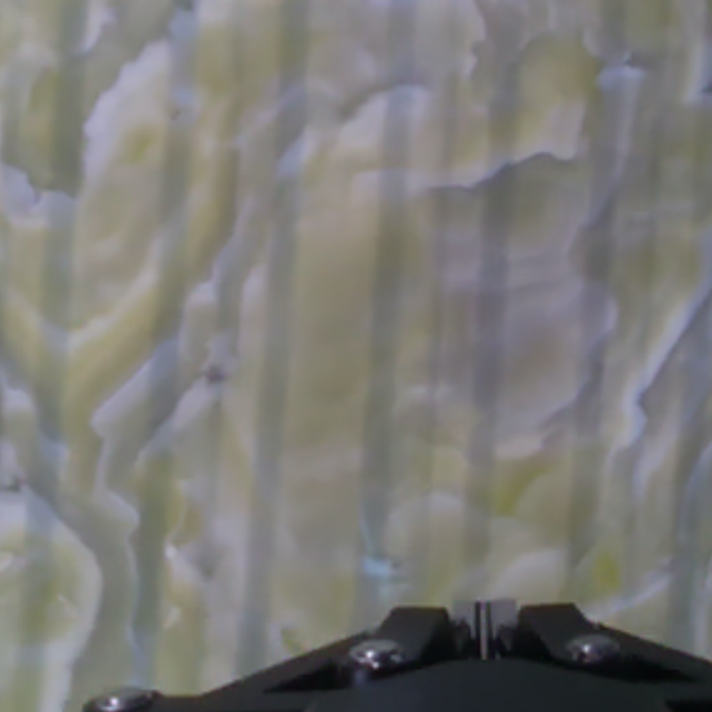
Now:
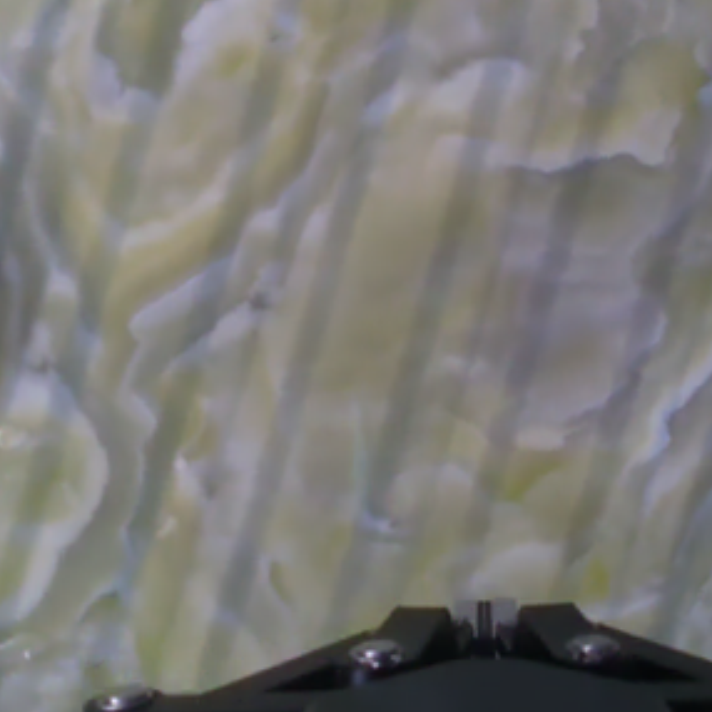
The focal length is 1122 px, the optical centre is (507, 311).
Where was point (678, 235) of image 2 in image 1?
[608, 219]
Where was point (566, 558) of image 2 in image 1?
[571, 559]
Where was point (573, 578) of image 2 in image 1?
[582, 577]
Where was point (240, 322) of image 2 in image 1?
[199, 398]
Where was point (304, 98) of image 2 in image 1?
[217, 166]
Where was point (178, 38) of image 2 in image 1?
[81, 134]
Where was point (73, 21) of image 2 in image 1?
out of view
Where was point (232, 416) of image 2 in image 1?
[213, 492]
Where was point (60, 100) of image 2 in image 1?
out of view
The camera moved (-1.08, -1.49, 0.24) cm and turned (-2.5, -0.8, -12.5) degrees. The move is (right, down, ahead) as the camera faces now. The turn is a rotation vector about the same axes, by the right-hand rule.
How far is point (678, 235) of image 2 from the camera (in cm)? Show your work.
Same point in image 1: (608, 219)
Lens distortion: small
With the camera's turn undone = (608, 219) rotated by (2.5, 0.8, 12.5) degrees = (647, 196)
Parallax in y = 196 − 235 = -39 px
Pixels from centre = 196 − 311 = -115 px
Depth = (focal length × move down − pixels from centre × move ahead) / parallax = (1122 × (-1.49) − (-115) × 0.24) / (-39) = (-1671.78 − (-27.6)) / (-39) = -1644.18 / (-39) = 42.2 cm
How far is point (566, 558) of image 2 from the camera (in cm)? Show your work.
Same point in image 1: (571, 559)
Lens distortion: small
With the camera's turn undone = (571, 559) rotated by (2.5, 0.8, 12.5) degrees = (537, 518)
Parallax in y = 518 − 558 = -40 px
Pixels from centre = 518 − 311 = 207 px
Depth = (focal length × move down − pixels from centre × move ahead) / parallax = (1122 × (-1.49) − 207 × 0.24) / (-40) = (-1671.78 − 49.68) / (-40) = -1721.46 / (-40) = 43.0 cm
